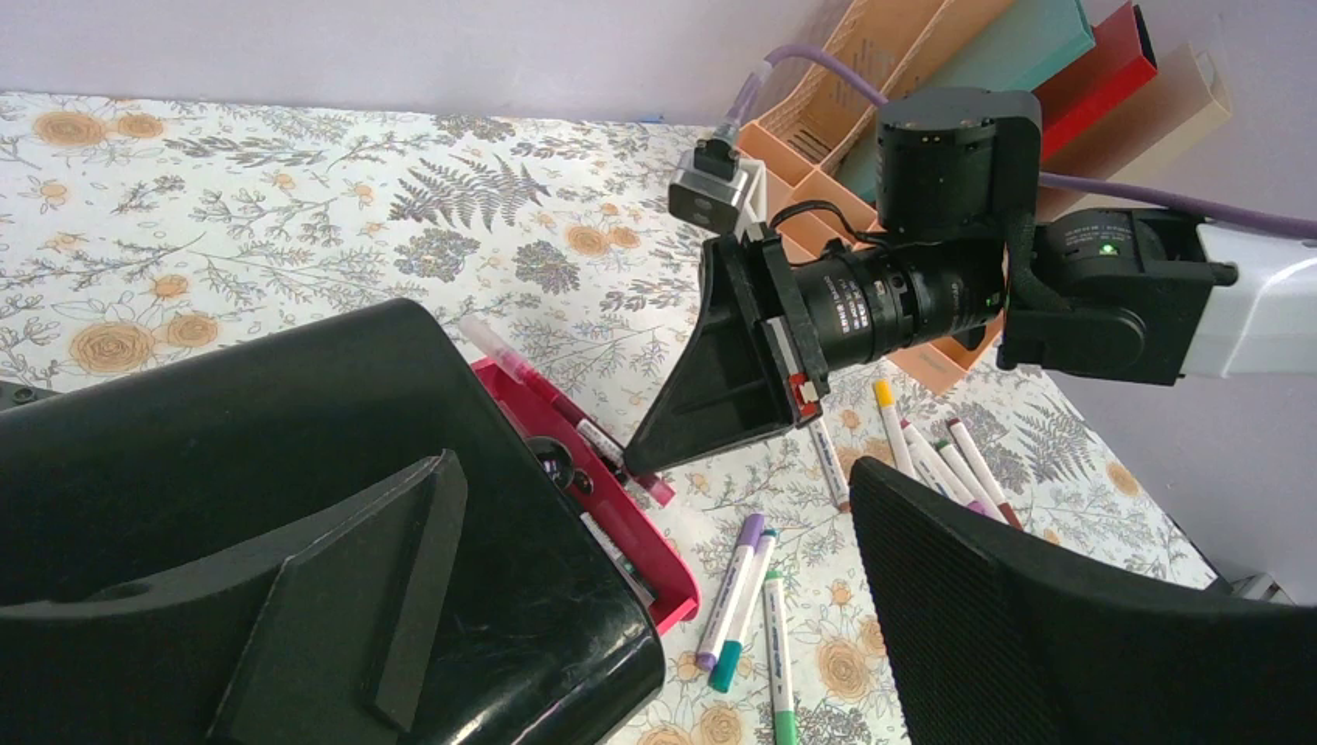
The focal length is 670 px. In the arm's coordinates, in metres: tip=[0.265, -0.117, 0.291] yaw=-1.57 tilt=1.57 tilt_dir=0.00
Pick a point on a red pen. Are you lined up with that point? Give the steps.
Red pen: pixel (477, 332)
Spot straight below the gripper: (547, 613)
Gap right in the picture ≈ -0.042 m
Gap up in the picture ≈ 0.262 m
Picture right, in the arm's axes = (cos(yaw), sin(yaw)) = (cos(-1.57), sin(-1.57)) = (0.001, -1.000)
Picture up, in the arm's axes = (-sin(yaw), cos(yaw)) = (1.000, 0.001)
Move = gap right × picture right + gap up × picture up = -0.042 × (0.001, -1.000) + 0.262 × (1.000, 0.001) = (0.262, 0.042) m
Target = tip + move = (0.265, -0.117) + (0.262, 0.042) = (0.527, -0.075) m
Length of the move = √(0.262² + 0.042²) = 0.265 m
Lined up (within 0.02 m)? 0.265 ≥ 0.02, so no
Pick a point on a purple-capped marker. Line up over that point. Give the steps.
Purple-capped marker: pixel (752, 528)
Spot straight below the gripper: (547, 613)
Gap right in the picture ≈ 0.178 m
Gap up in the picture ≈ 0.147 m
Picture right, in the arm's axes = (cos(yaw), sin(yaw)) = (cos(-1.57), sin(-1.57)) = (0.001, -1.000)
Picture up, in the arm's axes = (-sin(yaw), cos(yaw)) = (1.000, 0.001)
Move = gap right × picture right + gap up × picture up = 0.178 × (0.001, -1.000) + 0.147 × (1.000, 0.001) = (0.147, -0.178) m
Target = tip + move = (0.265, -0.117) + (0.147, -0.178) = (0.412, -0.295) m
Length of the move = √(0.147² + (-0.178)²) = 0.231 m
Lined up before the move (within 0.02 m)? 0.231 ≥ 0.02, so no
